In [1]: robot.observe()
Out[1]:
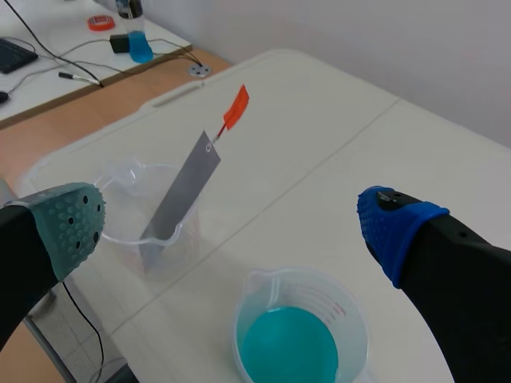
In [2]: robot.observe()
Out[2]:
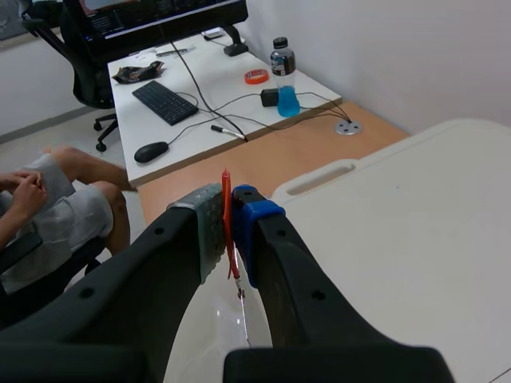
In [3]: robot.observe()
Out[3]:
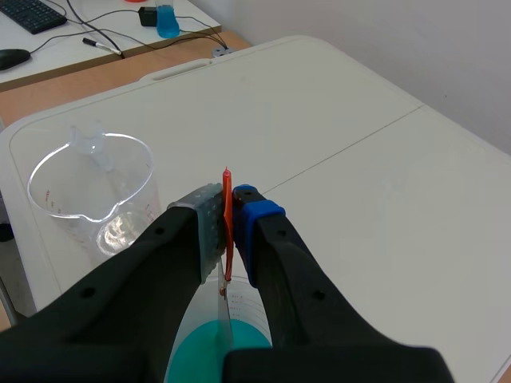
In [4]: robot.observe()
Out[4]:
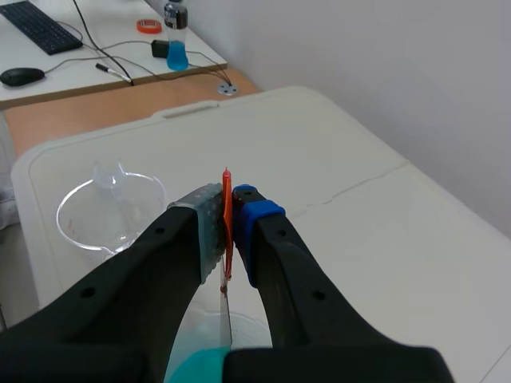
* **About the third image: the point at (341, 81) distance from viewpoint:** 502 mm
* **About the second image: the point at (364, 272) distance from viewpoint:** 320 mm
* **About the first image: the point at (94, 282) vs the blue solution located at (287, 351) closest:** The blue solution located at (287, 351)
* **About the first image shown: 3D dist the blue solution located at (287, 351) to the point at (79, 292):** 213 mm
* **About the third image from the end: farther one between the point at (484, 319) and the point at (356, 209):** The point at (356, 209)
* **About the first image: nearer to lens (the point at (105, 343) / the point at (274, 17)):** The point at (105, 343)
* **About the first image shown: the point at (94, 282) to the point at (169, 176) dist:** 134 mm
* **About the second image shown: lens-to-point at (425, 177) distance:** 394 mm
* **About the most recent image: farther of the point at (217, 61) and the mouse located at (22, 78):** The point at (217, 61)
